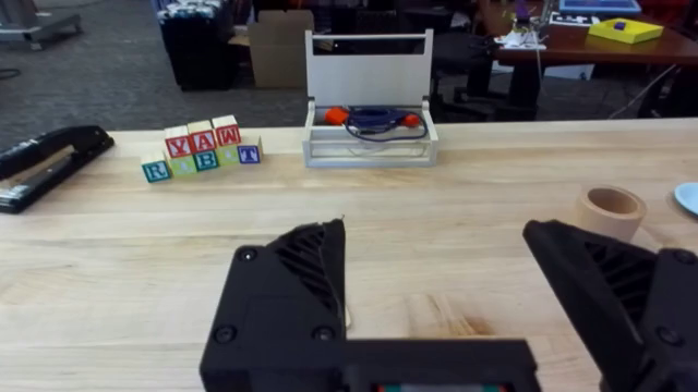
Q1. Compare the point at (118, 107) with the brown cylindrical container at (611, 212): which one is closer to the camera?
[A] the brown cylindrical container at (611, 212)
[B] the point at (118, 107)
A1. A

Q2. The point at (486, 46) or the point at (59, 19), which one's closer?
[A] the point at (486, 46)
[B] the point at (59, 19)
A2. A

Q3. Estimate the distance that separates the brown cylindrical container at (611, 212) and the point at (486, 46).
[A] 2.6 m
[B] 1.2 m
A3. B

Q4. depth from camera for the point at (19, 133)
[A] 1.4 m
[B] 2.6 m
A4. B

